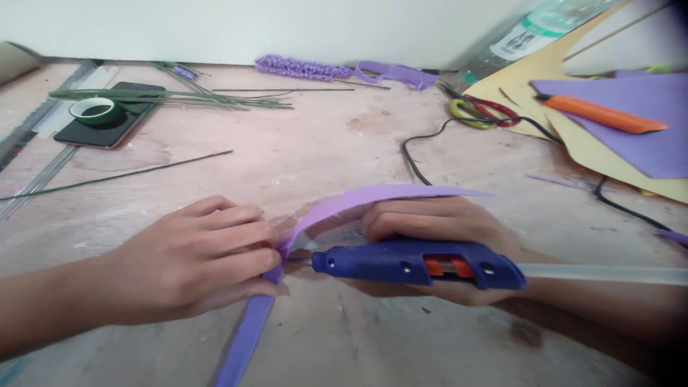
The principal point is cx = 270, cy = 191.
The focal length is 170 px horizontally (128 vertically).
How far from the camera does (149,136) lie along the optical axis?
0.228 m

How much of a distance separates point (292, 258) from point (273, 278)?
27 millimetres

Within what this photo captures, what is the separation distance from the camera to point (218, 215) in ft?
0.388

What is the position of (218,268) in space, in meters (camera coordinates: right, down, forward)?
(-0.028, 0.055, 0.092)

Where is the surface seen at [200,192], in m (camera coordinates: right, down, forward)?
(-0.077, 0.002, 0.190)

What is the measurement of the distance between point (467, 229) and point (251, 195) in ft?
0.546

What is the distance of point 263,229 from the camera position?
0.372 ft

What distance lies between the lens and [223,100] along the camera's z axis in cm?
25.8

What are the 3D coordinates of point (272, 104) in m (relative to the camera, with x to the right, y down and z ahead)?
(0.004, -0.179, 0.267)

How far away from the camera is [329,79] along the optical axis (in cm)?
30.9

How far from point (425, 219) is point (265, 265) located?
11.2 cm

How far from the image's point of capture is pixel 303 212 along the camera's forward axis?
182 millimetres

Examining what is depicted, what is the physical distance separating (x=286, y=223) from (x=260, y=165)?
0.098 meters

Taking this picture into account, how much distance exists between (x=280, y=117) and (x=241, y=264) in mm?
262

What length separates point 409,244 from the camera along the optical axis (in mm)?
113

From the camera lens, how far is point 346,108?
10.91 inches

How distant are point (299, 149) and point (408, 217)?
0.518ft

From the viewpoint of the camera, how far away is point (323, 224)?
0.176m
